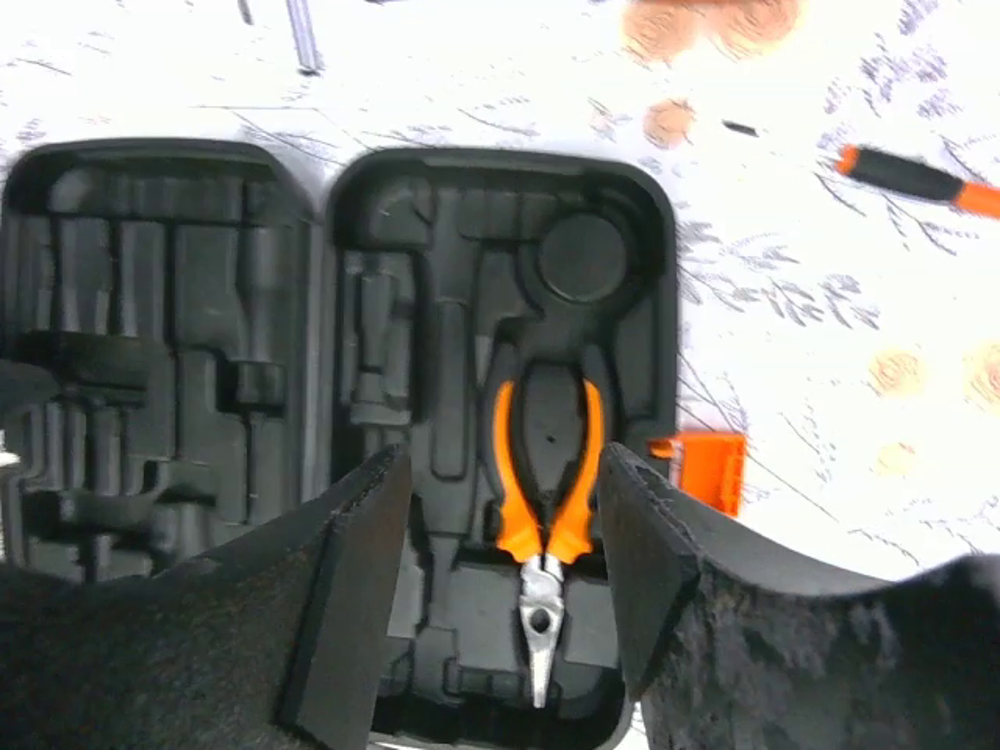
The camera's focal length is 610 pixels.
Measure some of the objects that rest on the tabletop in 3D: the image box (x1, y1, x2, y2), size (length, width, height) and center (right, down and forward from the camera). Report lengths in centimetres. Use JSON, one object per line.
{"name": "orange plastic part", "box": [492, 381, 542, 562], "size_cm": [7.5, 1.9, 2.6], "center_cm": [0.8, 4.1, 26.8]}

